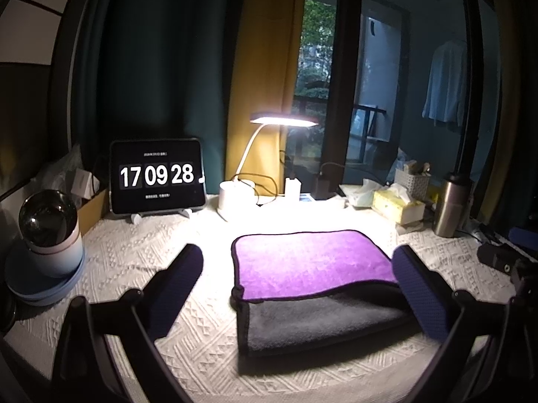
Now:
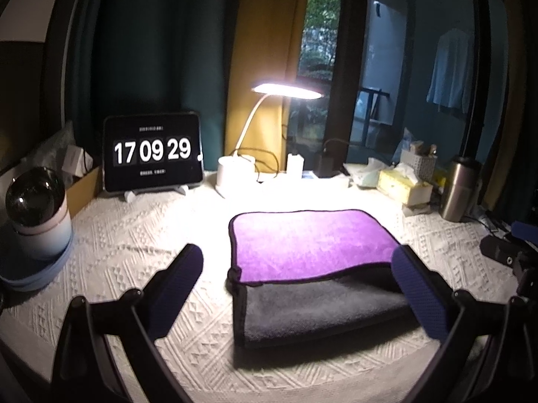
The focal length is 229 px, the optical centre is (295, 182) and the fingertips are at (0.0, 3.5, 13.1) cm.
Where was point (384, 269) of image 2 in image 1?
[376, 286]
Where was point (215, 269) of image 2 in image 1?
[220, 288]
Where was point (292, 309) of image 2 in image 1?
[291, 322]
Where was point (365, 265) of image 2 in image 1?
[358, 282]
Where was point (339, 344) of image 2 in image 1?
[333, 354]
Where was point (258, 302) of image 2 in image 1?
[260, 317]
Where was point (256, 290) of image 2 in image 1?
[258, 306]
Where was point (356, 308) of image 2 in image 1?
[349, 321]
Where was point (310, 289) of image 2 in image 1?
[307, 305]
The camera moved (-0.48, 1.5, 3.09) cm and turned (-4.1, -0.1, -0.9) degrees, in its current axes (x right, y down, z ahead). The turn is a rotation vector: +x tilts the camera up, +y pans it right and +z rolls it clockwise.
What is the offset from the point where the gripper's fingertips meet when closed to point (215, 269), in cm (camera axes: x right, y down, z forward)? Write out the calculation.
Same point in image 1: (220, 288)
Lens distortion: too large to triangulate
Depth by eye ≈ 29.4 cm
Right of the camera ≈ -11.4 cm
Down from the camera ≈ 12.3 cm
From the fingertips = (right, down, depth) - fingertips = (-11.4, 12.3, 29.4) - (0.0, 3.5, 13.1) = (-11.4, 8.8, 16.3) cm
Between the fingers? no
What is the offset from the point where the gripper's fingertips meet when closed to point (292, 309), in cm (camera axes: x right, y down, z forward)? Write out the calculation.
Same point in image 1: (291, 322)
Lens distortion: too large to triangulate
Depth by eye ≈ 23.8 cm
Right of the camera ≈ -0.3 cm
Down from the camera ≈ 14.8 cm
From the fingertips = (right, down, depth) - fingertips = (-0.3, 14.8, 23.8) - (0.0, 3.5, 13.1) = (-0.3, 11.3, 10.7) cm
Between the fingers? no
